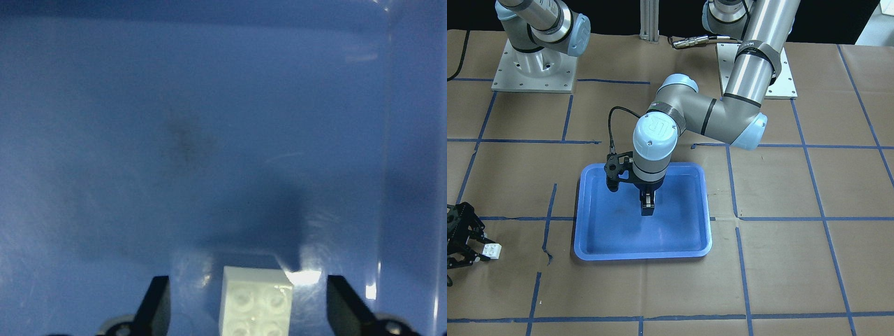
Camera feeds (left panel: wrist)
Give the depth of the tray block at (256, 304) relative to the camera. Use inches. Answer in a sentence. The tray block at (256, 304) has a depth from the camera of 6.0 inches.
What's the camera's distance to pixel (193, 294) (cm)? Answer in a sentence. The estimated depth of pixel (193, 294) from the camera is 16.9 centimetres.
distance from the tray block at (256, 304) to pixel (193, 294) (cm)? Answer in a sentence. The actual distance between the tray block at (256, 304) and pixel (193, 294) is close to 3.5 centimetres.
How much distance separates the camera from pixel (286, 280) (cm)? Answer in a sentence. Pixel (286, 280) appears at a camera distance of 15.8 centimetres.
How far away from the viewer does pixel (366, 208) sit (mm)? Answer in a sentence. Pixel (366, 208) sits 174 millimetres from the camera.
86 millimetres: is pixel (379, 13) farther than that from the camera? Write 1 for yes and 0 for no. 1
